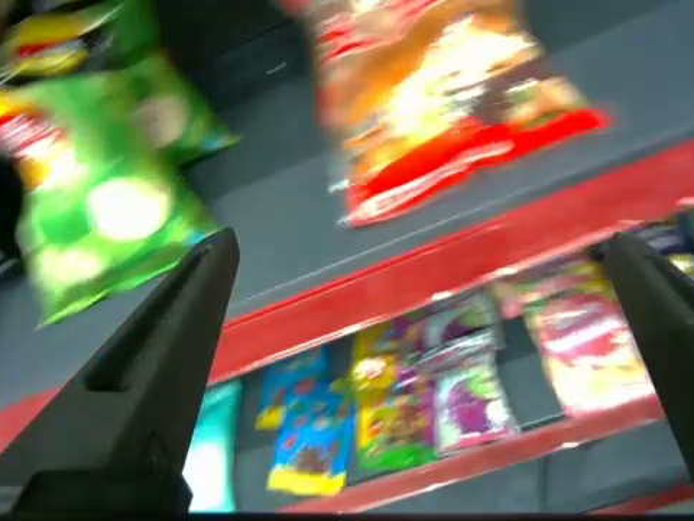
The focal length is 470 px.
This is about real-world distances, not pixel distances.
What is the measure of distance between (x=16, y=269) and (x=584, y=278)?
66.2cm

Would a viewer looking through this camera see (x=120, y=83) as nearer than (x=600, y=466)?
Yes

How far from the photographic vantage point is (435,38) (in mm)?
307

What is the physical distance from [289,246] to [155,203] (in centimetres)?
11.2

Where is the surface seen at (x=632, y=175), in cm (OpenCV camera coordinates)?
(17.2, -5.1, 27.3)

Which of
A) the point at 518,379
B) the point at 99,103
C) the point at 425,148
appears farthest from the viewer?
the point at 518,379

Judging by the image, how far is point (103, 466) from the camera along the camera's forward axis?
0.223 ft

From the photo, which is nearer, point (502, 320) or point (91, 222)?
point (91, 222)

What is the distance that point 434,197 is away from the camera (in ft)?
1.05

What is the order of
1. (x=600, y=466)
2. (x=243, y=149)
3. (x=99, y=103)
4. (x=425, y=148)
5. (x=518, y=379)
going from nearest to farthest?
1. (x=425, y=148)
2. (x=99, y=103)
3. (x=243, y=149)
4. (x=518, y=379)
5. (x=600, y=466)

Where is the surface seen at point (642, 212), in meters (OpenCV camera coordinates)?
(0.183, -0.030, 0.279)

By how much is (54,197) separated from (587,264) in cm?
63.6

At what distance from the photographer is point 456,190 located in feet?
1.04

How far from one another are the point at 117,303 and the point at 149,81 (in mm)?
207

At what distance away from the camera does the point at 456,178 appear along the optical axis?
0.32 metres

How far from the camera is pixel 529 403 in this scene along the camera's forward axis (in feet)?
2.00

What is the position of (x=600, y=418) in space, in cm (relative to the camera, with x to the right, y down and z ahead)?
(32.2, 20.1, 57.2)

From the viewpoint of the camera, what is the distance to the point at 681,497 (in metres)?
0.78

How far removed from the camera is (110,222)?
0.37m

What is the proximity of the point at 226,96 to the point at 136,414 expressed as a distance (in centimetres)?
50.1

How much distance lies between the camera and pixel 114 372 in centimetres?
8.6

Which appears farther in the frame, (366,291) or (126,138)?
(126,138)

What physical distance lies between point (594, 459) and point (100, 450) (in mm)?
1003
